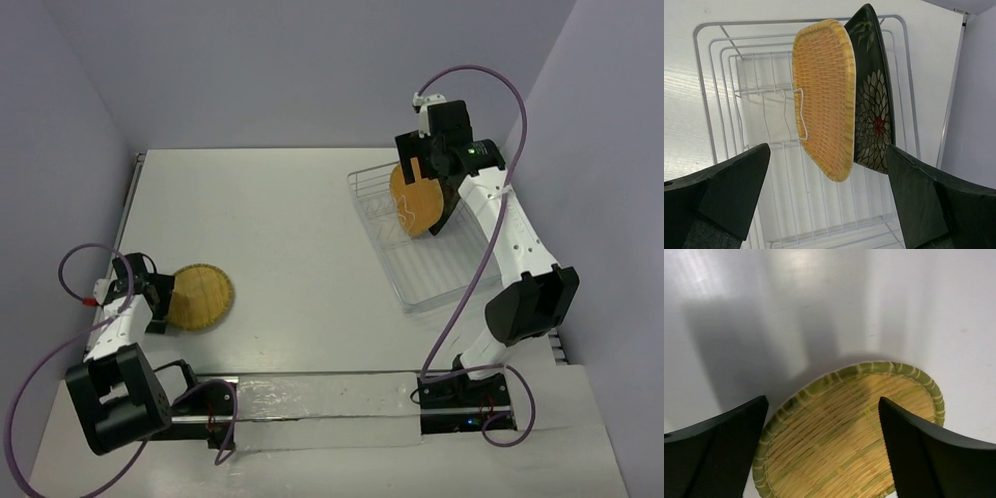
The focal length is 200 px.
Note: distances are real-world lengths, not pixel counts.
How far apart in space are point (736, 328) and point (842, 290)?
0.068 meters

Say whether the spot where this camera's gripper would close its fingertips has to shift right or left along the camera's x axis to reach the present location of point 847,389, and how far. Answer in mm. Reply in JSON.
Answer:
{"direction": "right", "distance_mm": 20}

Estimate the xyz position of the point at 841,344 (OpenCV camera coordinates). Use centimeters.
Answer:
(0.8, -2.2, 14.4)

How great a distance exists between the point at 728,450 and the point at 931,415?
173 millimetres

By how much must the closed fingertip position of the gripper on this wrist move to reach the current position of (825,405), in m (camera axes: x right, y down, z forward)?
(0.003, 0.005, 0.001)

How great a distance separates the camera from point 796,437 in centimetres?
15.5

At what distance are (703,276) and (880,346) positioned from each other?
0.120 metres

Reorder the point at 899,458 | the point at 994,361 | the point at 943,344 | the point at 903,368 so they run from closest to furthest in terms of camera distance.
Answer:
the point at 899,458 → the point at 903,368 → the point at 943,344 → the point at 994,361

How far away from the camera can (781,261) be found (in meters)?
0.109

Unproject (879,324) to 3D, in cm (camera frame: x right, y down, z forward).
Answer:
(3.6, -3.6, 14.6)

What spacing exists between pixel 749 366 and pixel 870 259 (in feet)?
0.332

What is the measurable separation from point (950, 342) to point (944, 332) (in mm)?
14

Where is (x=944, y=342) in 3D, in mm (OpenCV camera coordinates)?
(101, -28, 176)

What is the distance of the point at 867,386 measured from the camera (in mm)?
154

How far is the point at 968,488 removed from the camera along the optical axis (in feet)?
0.187

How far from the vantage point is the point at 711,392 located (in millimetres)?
130

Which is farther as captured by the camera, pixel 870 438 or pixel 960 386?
pixel 960 386

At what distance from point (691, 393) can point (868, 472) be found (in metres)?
0.171

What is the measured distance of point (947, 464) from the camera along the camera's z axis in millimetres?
61

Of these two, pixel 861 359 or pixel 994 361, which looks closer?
pixel 861 359

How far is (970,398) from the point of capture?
230mm

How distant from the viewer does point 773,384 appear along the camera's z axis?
0.141m

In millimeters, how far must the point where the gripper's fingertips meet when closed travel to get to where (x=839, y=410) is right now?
19

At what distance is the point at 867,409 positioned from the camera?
0.539 ft

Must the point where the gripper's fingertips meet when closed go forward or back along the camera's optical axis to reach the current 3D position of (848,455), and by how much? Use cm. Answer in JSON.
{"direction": "forward", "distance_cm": 3.5}

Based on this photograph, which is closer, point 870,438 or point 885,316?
point 885,316

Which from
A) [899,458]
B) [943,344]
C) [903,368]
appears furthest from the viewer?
[943,344]
